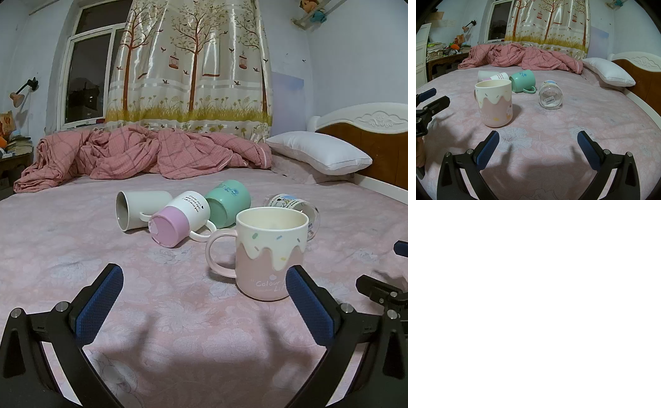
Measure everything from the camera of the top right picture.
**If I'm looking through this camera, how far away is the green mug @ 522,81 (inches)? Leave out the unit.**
14.5

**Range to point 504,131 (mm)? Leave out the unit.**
184

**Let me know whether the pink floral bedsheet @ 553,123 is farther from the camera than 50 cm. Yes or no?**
No

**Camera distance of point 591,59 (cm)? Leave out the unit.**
86.8

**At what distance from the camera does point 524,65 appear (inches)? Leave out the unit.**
37.1

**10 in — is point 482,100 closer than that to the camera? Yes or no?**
Yes

